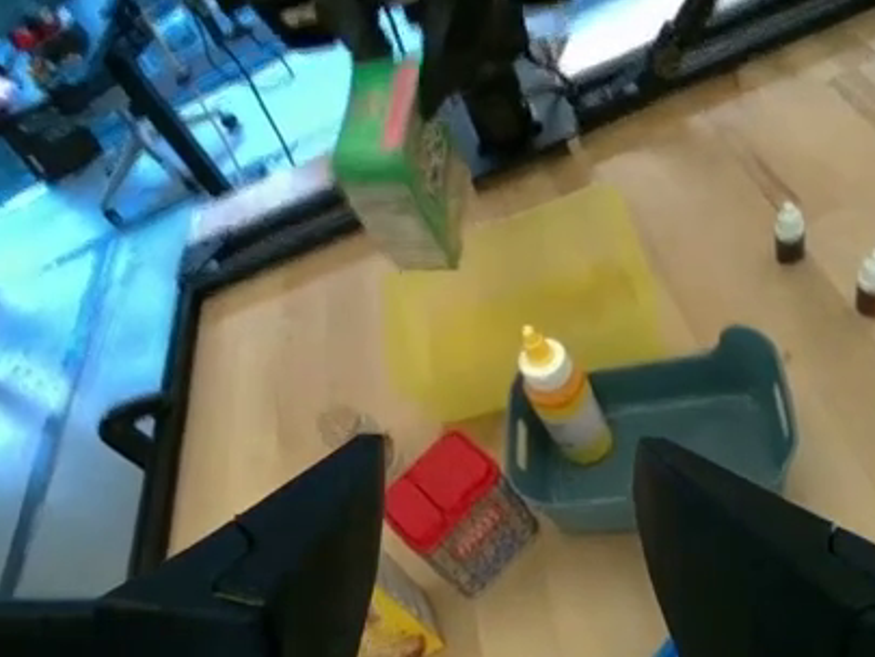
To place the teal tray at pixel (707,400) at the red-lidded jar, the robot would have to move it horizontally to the left in the image.
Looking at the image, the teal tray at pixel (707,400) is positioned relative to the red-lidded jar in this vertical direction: up.
